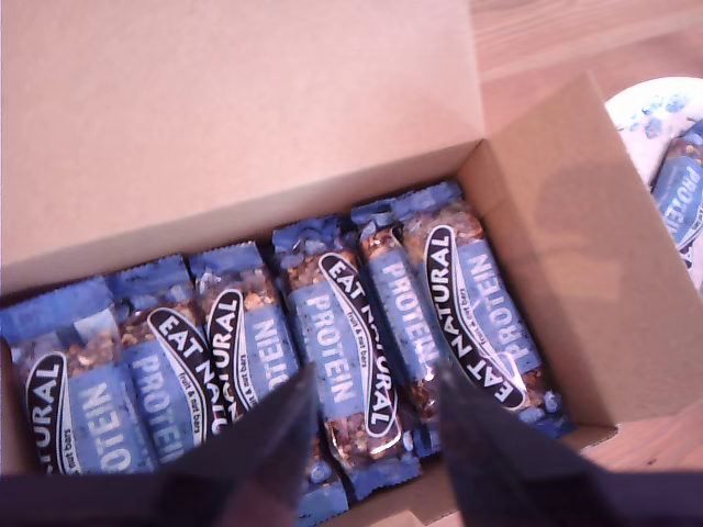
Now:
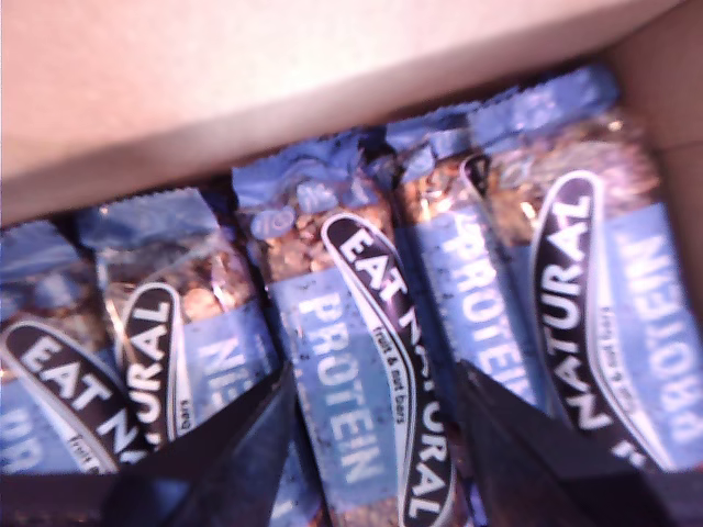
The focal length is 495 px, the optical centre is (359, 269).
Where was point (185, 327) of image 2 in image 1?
[245, 314]
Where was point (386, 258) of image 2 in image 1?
[353, 276]
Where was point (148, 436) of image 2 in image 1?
[221, 376]
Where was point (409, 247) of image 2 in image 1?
[366, 274]
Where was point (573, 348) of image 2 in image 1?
[449, 311]
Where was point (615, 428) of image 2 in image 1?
[475, 352]
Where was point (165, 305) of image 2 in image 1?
[235, 302]
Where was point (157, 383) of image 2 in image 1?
[229, 344]
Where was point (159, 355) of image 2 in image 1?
[231, 328]
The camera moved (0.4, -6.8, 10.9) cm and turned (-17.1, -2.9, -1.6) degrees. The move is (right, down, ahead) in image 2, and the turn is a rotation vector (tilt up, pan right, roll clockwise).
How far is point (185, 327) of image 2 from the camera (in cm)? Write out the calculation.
Match in image 1: (245, 314)
Lens distortion: small
Without the rotation = (245, 314) rotated by (17.1, 2.9, 1.6) degrees = (270, 162)
Disparity in y = 162 - 327 = -165 px
Pixels from centre = 162 - 269 = -107 px
Depth = (focal length * move down - pixels from centre * move ahead) / disparity = (495 * (-6.8) - (-107) * 10.9) / (-165) = (-3366 - (-1166.3)) / (-165) = -2199.7 / (-165) = 13.3 cm
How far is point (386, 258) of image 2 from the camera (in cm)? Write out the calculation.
Match in image 1: (353, 276)
Lens distortion: small
Without the rotation = (353, 276) rotated by (17.1, 2.9, 1.6) degrees = (380, 124)
Disparity in y = 124 - 258 = -134 px
Pixels from centre = 124 - 269 = -145 px
Depth = (focal length * move down - pixels from centre * move ahead) / disparity = (495 * (-6.8) - (-145) * 10.9) / (-134) = (-3366 - (-1580.5)) / (-134) = -1785.5 / (-134) = 13.3 cm
